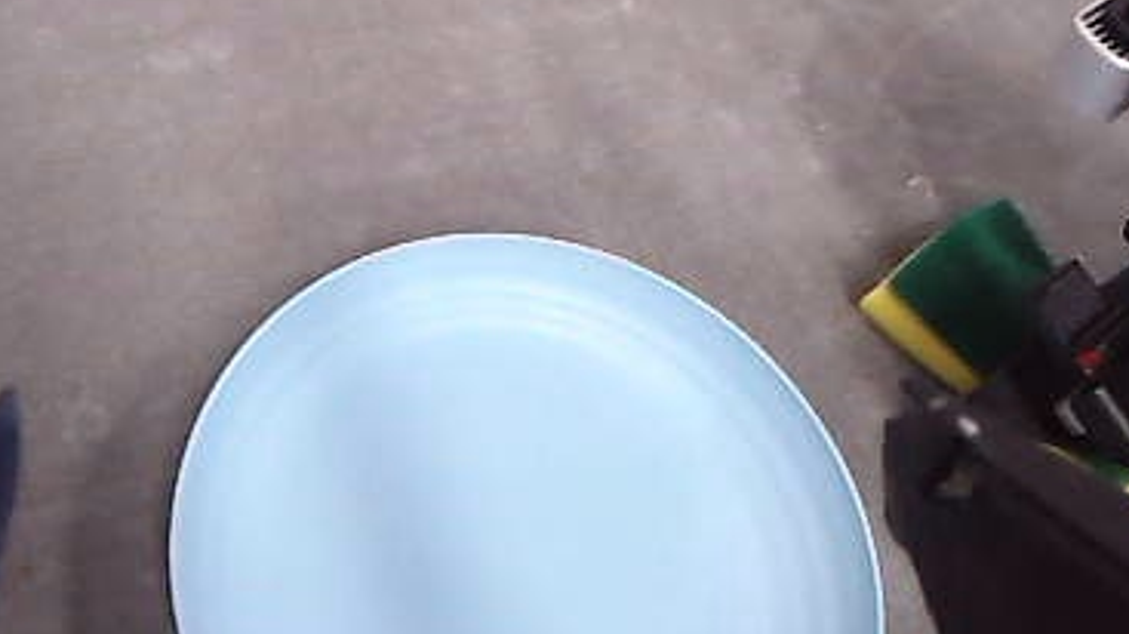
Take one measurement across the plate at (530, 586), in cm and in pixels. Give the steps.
Real span ≈ 20.3 cm
Edge pixels: (170, 560), (875, 560)
Span in pixels = 875 - 170 = 705 px
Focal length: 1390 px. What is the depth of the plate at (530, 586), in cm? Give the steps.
Depth = focal length · real span / span in pixels = 1390 · 20.3 / 705 = 40.0 cm
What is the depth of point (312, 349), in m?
0.429
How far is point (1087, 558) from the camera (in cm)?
9.8
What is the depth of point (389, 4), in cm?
54.7
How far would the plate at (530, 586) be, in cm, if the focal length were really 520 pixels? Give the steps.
Depth = focal length · real span / span in pixels = 520 · 20.3 / 705 = 15.0 cm
